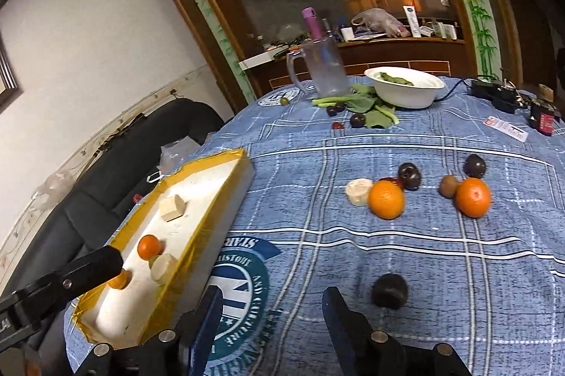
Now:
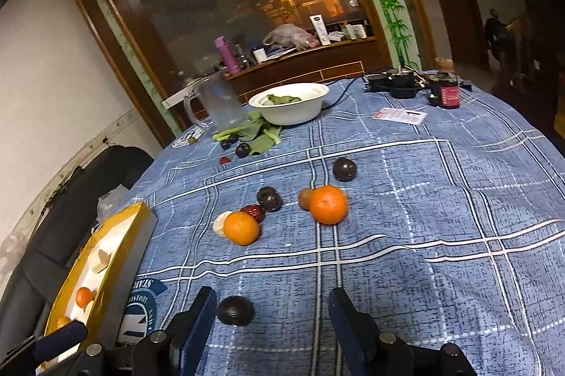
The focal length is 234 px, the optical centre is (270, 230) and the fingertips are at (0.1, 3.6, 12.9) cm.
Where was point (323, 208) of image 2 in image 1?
[475, 200]
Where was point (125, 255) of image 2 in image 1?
[223, 204]
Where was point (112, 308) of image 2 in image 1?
[200, 267]
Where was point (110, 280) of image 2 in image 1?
[204, 231]
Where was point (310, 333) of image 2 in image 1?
[467, 323]
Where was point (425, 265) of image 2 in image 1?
[549, 273]
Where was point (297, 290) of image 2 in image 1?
[450, 277]
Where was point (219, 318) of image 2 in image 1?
[372, 298]
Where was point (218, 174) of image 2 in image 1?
[340, 138]
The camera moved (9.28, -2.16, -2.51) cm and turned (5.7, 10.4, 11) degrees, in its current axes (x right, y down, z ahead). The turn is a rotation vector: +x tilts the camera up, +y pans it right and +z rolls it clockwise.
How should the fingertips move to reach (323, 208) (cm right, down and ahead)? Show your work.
In image 1: (475, 200)
Lens distortion: too large to triangulate
Estimated depth ≈ 19.7 cm
Right of the camera = (x - centre x) · depth / focal length = (323 - 270) · 19.7 / 234 = 4.5 cm
Down from the camera = (y - centre y) · depth / focal length = (208 - 230) · 19.7 / 234 = -1.9 cm
Offset = (right, down, depth) - fingertips = (4.5, -1.9, 19.7) - (0.1, 3.6, 12.9) = (4.4, -5.5, 6.8) cm
Would the fingertips close on that exact spot? no
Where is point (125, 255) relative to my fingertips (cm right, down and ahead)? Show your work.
In image 1: (223, 204)
Lens distortion: too large to triangulate
Estimated depth ≈ 26.0 cm
Right of the camera ≈ -19.0 cm
Down from the camera ≈ 3.3 cm
Offset = (right, down, depth) - fingertips = (-19.0, 3.3, 26.0) - (0.1, 3.6, 12.9) = (-19.1, -0.3, 13.1) cm
Would the fingertips close on that exact spot? no
